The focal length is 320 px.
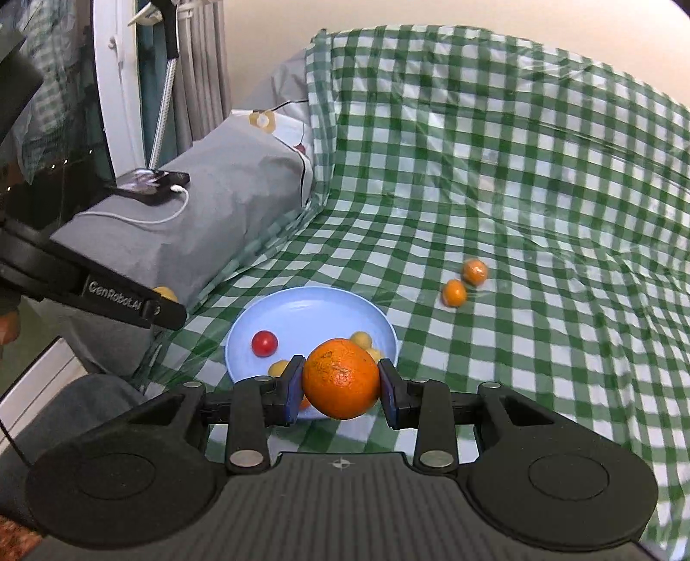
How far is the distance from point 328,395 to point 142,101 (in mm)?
1080

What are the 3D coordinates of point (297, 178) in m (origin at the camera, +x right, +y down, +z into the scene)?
(-0.089, -0.219, 0.605)

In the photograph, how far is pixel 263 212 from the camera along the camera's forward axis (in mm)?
527

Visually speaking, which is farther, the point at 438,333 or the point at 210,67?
the point at 210,67

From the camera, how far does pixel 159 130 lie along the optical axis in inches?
25.53

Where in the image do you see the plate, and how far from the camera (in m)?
(302, 311), 0.423 m

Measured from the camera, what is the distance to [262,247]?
0.520 m

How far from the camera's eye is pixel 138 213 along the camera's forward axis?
13.60 inches

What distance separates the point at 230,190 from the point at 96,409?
35.9cm

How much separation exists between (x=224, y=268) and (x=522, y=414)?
1.500 ft

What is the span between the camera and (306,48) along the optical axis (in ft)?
1.972

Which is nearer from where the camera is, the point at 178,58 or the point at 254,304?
the point at 254,304

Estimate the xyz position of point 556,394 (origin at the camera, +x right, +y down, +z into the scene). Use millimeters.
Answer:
(261, 128, 316)

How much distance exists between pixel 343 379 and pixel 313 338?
27.4 centimetres

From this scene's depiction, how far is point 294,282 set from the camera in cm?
45.2

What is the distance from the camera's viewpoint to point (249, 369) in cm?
34.6

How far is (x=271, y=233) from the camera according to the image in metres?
0.543

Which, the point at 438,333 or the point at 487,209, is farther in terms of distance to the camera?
the point at 487,209
